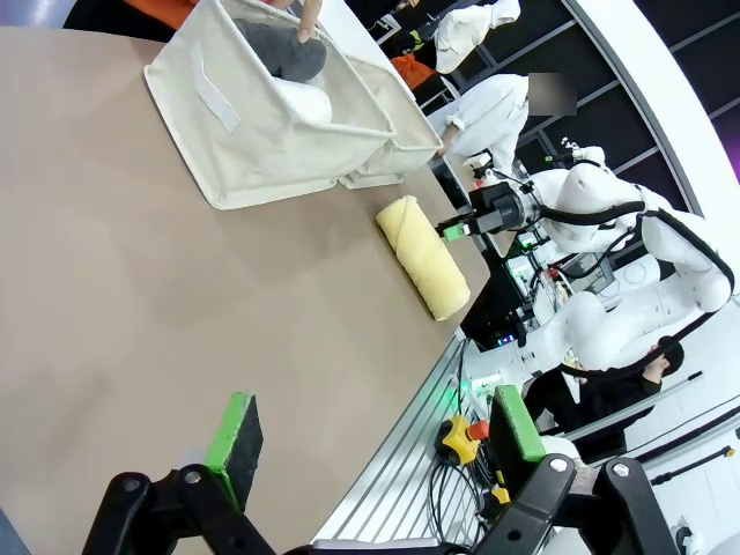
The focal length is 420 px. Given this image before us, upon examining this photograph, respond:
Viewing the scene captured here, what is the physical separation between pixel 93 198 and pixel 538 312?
218.5cm

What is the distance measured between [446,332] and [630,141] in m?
4.000

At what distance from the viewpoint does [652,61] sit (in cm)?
290.2

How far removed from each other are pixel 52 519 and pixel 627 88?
14.923ft

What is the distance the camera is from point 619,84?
3.363 metres

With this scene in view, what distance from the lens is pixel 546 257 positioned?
209.9 cm

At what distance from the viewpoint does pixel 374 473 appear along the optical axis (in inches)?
24.87

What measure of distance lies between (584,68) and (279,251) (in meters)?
4.412

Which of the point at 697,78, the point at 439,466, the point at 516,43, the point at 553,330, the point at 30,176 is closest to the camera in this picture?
the point at 30,176

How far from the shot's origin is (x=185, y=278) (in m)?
0.348

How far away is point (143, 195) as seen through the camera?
348 mm

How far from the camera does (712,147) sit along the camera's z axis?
2836mm

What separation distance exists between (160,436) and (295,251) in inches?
11.21

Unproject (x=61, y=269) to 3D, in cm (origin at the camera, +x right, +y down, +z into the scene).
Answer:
(-22.9, -1.1, 25.3)

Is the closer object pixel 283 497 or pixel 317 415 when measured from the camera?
pixel 283 497

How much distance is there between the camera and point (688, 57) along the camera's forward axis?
2.666m

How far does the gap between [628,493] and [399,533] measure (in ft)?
2.066

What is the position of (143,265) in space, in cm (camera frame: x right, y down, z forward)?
(-19.0, -1.6, 31.8)

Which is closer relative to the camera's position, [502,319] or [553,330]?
[553,330]

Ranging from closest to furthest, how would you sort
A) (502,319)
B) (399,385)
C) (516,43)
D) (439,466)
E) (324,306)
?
(324,306)
(399,385)
(439,466)
(502,319)
(516,43)

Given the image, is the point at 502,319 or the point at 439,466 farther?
the point at 502,319

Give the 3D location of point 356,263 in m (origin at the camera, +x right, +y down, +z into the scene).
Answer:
(-0.018, -0.031, 0.598)

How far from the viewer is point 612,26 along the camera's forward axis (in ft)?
9.822
